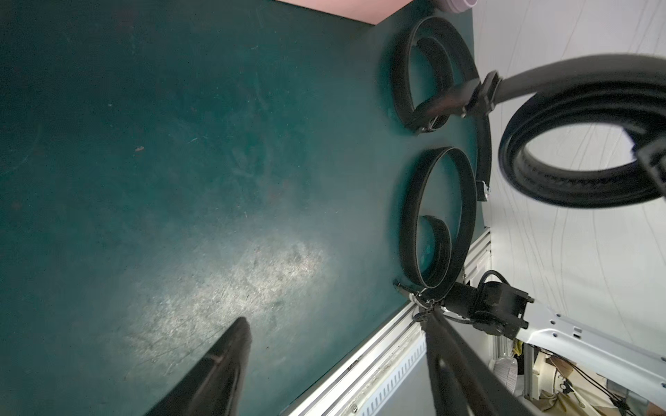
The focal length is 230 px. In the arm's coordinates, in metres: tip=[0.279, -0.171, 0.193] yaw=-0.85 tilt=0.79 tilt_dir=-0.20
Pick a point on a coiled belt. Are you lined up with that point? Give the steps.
Coiled belt: pixel (577, 194)
Where the gripper would land, going straight down: (218, 254)
Offset right in the image ≈ 0.238 m
Offset up in the image ≈ 0.054 m
Image right, in the arm's axes = (cos(yaw), sin(yaw)) = (cos(-0.85), sin(-0.85)) = (0.660, -0.751)
Image up, in the arm's axes = (-sin(yaw), cos(yaw)) = (0.751, 0.660)
Move = offset right × image right + offset up × image up = 0.238 × (0.660, -0.751) + 0.054 × (0.751, 0.660) = (0.198, -0.143) m
Target = tip + move = (0.279, -0.171) + (0.198, -0.143) = (0.477, -0.314) m
Length of the move = √(0.198² + (-0.143)²) = 0.244 m
Lined up (within 0.02 m)? 0.244 ≥ 0.02, so no
